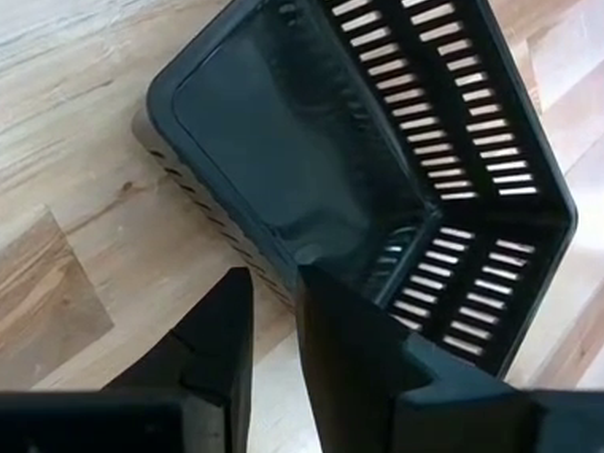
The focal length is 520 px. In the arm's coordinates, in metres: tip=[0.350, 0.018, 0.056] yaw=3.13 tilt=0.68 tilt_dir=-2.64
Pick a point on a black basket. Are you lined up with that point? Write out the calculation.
Black basket: at (339, 123)
Spot straight below the gripper: (145, 257)
Error right in the picture ~ 0.080 m
Error up in the picture ~ 0.046 m
Picture right, in the arm's axes = (cos(yaw), sin(yaw)) = (cos(3.13), sin(3.13)) = (-1.000, 0.012)
Picture up, in the arm's axes = (-sin(yaw), cos(yaw)) = (-0.012, -1.000)
Move = error right * picture right + error up * picture up = 0.080 * (-1.000, 0.012) + 0.046 * (-0.012, -1.000) = (-0.081, -0.045) m
Goal = tip + move = (0.350, 0.018) + (-0.081, -0.045) = (0.269, -0.027) m
Distance to move = sqrt((-0.081)**2 + (-0.045)**2) = 0.093 m
Lined up (within 0.02 m)? 0.093 >= 0.02, so no
